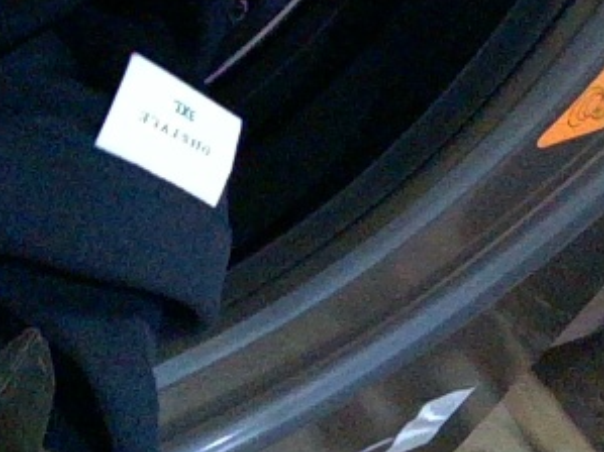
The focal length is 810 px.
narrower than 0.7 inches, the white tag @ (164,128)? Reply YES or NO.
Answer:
NO
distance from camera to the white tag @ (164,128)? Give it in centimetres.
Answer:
21.2 centimetres
